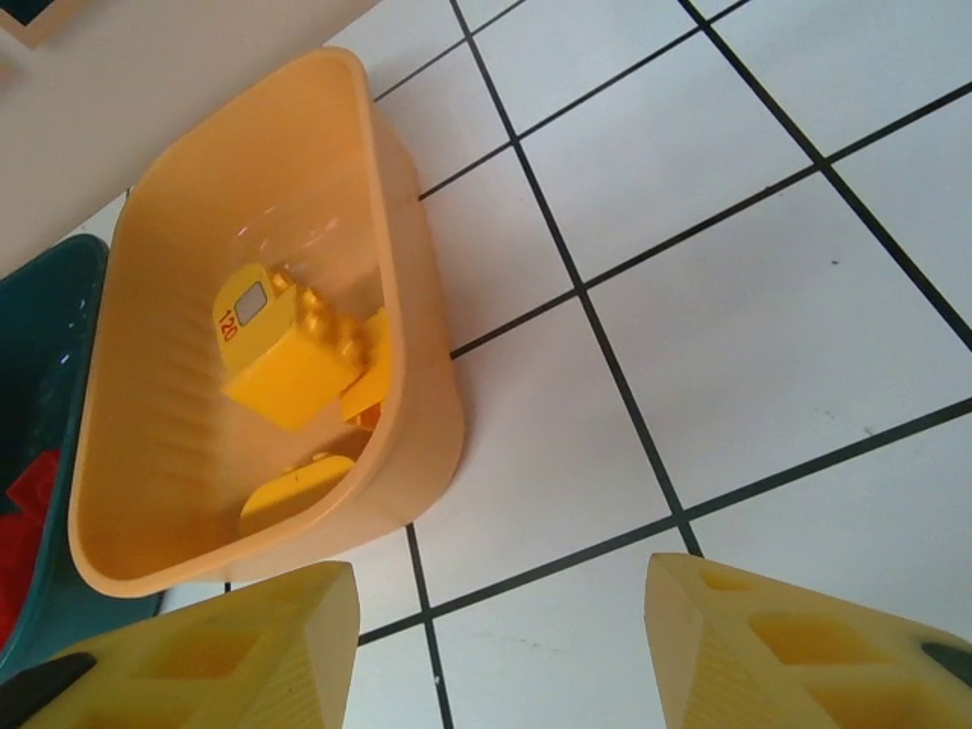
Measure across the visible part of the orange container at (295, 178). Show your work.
Real size ≈ 16.5 cm
Edges: (94, 347), (440, 289)
Size in the image = sqrt((440 - 94)^2 + (347 - 289)^2) = 351 px
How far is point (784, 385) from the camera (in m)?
0.20
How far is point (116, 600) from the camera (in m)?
0.26
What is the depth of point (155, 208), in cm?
32.9
